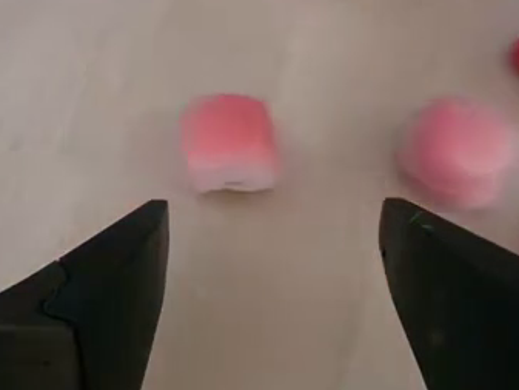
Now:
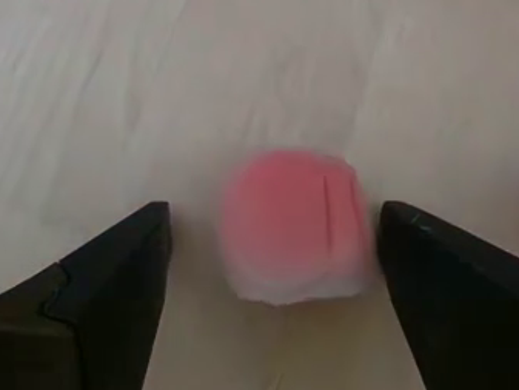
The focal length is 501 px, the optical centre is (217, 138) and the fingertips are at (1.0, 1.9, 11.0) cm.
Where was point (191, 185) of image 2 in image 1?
[162, 127]
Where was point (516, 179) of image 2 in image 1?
[381, 117]
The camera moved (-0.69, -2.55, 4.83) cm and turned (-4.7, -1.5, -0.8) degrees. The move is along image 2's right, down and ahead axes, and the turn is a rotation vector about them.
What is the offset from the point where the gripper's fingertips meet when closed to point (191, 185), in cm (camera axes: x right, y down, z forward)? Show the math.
Same point in image 1: (162, 127)
Lens distortion: small
Corrected for the turn = (162, 127) rotated by (4.7, 1.5, 0.8) degrees = (175, 85)
Parallax in y = 85 - 185 = -100 px
Pixels from centre = 85 - 138 = -53 px
Depth = (focal length * move down - pixels from centre * move ahead) / parallax = (501 * (-2.55) - (-53) * 4.83) / (-100) = (-1277.55 - (-255.99)) / (-100) = -1021.56 / (-100) = 10.2 cm
Right of the camera = (x - centre x) * depth / focal length = (191 - 217) * 10.2 / 501 = -0.5 cm
Down from the camera = (y - centre y) * depth / focal length = (185 - 138) * 10.2 / 501 = 1.0 cm
Offset = (right, down, depth) - fingertips = (-0.5, 1.0, 10.2) - (1.0, 1.9, 11.0) = (-1.5, -0.9, -0.8) cm
If I closed now, would that point be between the fingertips? maybe
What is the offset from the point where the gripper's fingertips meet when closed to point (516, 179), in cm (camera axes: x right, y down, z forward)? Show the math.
Same point in image 1: (381, 117)
Lens distortion: small
Corrected for the turn = (381, 117) rotated by (4.7, 1.5, 0.8) degrees = (397, 78)
Parallax in x = 397 - 516 = -119 px
Pixels from centre = 397 - 217 = 180 px
Depth = (focal length * move right - pixels from centre * move ahead) / parallax = (501 * (-0.69) - 180 * 4.83) / (-119) = (-345.69 - 869.4) / (-119) = -1215.09 / (-119) = 10.2 cm
Right of the camera = (x - centre x) * depth / focal length = (516 - 217) * 10.2 / 501 = 6.1 cm
Down from the camera = (y - centre y) * depth / focal length = (179 - 138) * 10.2 / 501 = 0.8 cm
Offset = (right, down, depth) - fingertips = (6.1, 0.8, 10.2) - (1.0, 1.9, 11.0) = (5.1, -1.1, -0.8) cm
If I closed now, would that point be between the fingertips? no
